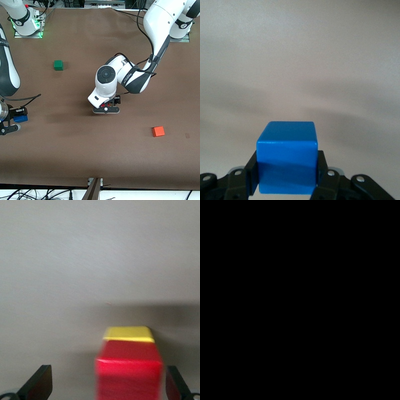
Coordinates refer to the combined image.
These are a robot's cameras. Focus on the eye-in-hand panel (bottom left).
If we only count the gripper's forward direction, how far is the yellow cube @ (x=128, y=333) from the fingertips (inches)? Roughly 2.1 inches.
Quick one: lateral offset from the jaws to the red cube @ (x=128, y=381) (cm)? 1.6 centimetres right.
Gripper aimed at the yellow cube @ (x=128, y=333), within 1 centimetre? No.
